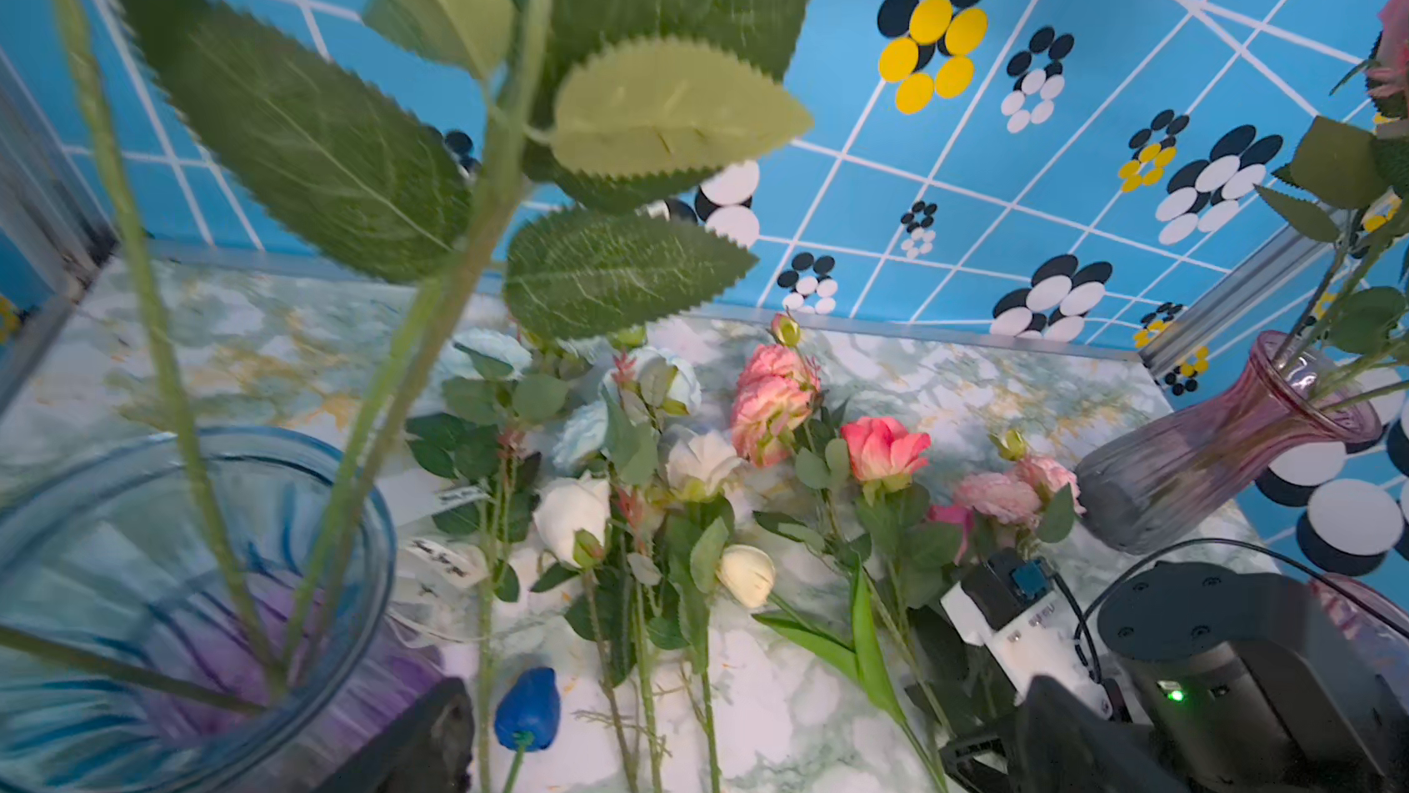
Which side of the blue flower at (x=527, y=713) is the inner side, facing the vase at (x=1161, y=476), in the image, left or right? Right.
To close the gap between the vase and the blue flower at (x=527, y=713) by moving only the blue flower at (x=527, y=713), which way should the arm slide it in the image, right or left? Right.
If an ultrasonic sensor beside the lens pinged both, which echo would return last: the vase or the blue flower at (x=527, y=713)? The vase.
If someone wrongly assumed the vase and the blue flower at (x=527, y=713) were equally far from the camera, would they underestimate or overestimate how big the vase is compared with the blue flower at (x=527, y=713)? Underestimate.
